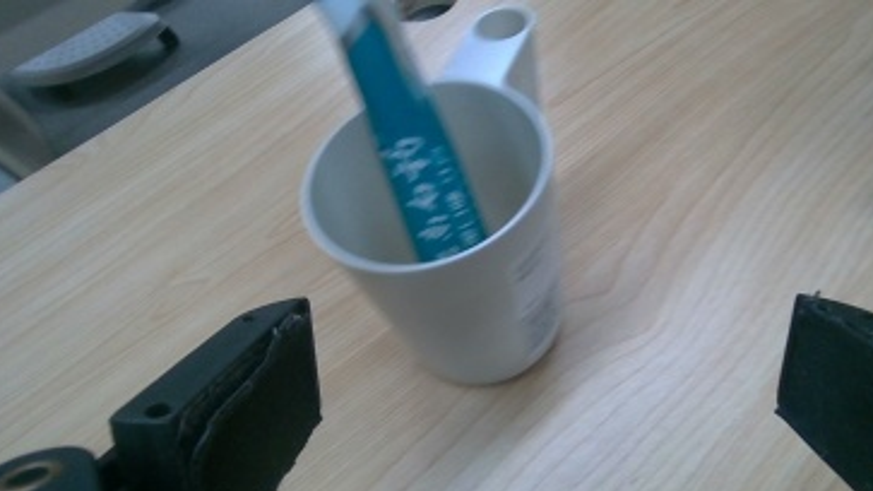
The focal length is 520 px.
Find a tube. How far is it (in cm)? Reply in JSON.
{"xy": [405, 133], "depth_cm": 14.5}
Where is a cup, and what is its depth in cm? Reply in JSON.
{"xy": [487, 311], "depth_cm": 16.3}
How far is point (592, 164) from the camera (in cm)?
27.3
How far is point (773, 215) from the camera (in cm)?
23.9
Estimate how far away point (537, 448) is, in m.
0.204
